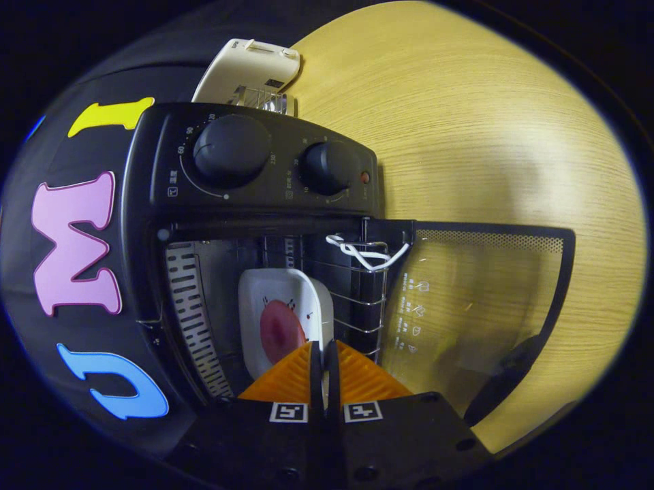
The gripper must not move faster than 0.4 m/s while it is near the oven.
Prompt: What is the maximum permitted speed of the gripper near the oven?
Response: 0.4 m/s

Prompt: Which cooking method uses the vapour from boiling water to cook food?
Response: Steaming

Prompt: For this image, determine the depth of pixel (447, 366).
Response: 0.131 m

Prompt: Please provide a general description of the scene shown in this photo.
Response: A black toaster oven stands open on a light wood-grain surface, with a white dish holding a reddish object inside it. A gripper with orange fingers reaches towards the oven, and colourful letters lie on dark material to the left.

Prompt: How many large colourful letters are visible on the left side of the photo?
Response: Three letters

